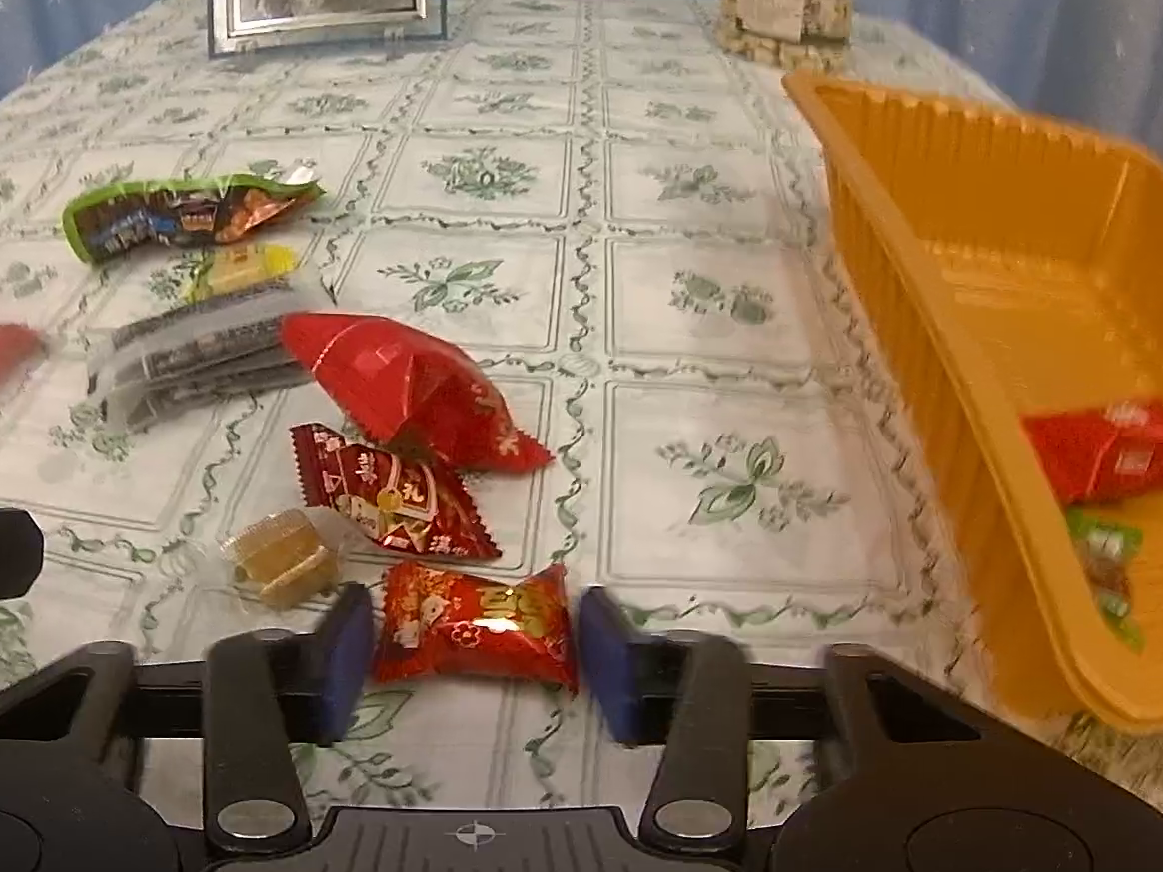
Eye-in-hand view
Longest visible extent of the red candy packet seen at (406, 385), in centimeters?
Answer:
7.3 centimeters
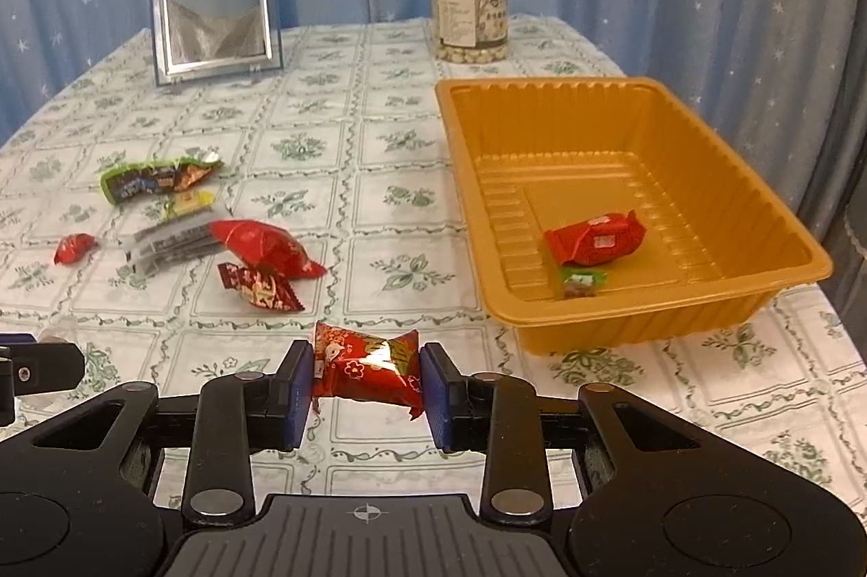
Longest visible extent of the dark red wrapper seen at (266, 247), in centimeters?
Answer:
7.0 centimeters
